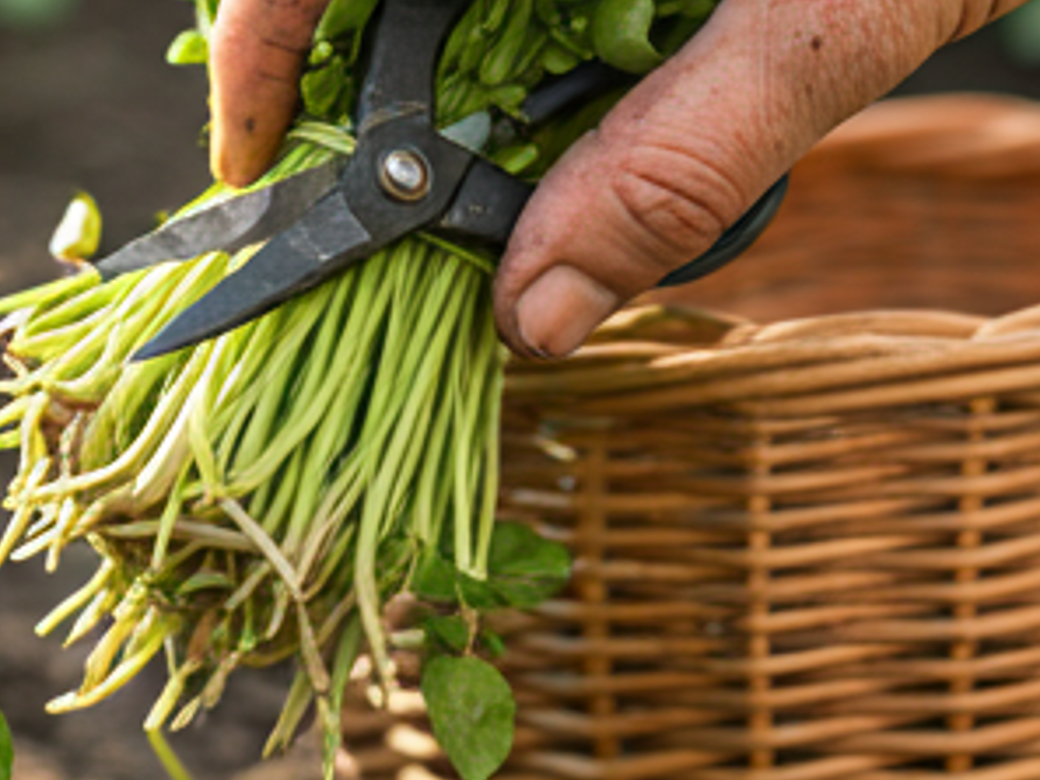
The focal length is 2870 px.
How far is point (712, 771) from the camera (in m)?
0.544
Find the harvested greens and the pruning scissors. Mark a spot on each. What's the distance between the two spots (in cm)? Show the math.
Harvested greens: at (397, 337), depth ≈ 51.2 cm
Pruning scissors: at (386, 183), depth ≈ 49.7 cm
Gap in the image plane ≈ 2.8 cm
Depth gap = 51.2 − 49.7 = 1.5 cm
Distance = √(gap in the image plane² + depth gap²) = √(2.8² + 1.5²) = 3.2 cm
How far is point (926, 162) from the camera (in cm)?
75.9
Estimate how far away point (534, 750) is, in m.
0.559
